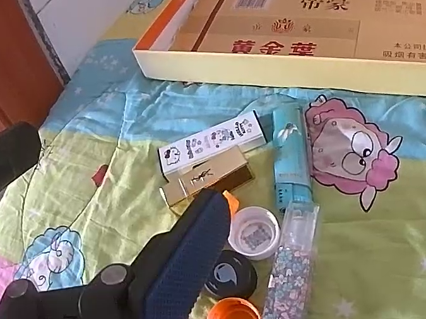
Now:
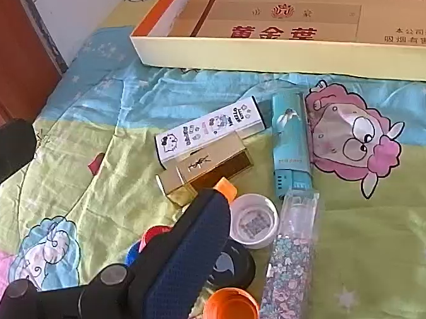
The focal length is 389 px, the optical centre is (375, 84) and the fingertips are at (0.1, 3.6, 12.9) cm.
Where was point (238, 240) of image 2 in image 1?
[240, 251]
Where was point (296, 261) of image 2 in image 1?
[297, 272]
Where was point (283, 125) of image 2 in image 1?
[284, 139]
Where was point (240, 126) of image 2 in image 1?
[242, 140]
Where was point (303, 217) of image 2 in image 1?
[303, 230]
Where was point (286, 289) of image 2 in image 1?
[287, 299]
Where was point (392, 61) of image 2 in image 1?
[390, 76]
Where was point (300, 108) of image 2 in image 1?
[300, 123]
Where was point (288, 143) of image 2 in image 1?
[288, 157]
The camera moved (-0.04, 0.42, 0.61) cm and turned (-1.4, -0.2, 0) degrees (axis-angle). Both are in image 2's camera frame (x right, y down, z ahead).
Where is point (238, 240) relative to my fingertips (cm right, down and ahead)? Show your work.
In image 1: (240, 251)
Lens distortion: too large to triangulate
Depth ≈ 18.8 cm
Right of the camera ≈ -7.4 cm
Down from the camera ≈ 8.4 cm
Offset = (right, down, depth) - fingertips = (-7.4, 8.4, 18.8) - (0.1, 3.6, 12.9) = (-7.5, 4.8, 5.9) cm
Would closing now pinch that exact spot? no
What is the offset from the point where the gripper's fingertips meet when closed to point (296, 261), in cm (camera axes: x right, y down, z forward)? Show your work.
In image 1: (297, 272)
Lens distortion: too large to triangulate
Depth ≈ 17.4 cm
Right of the camera ≈ -3.9 cm
Down from the camera ≈ 8.7 cm
Offset = (right, down, depth) - fingertips = (-3.9, 8.7, 17.4) - (0.1, 3.6, 12.9) = (-4.0, 5.1, 4.5) cm
Would closing now pinch that exact spot? no
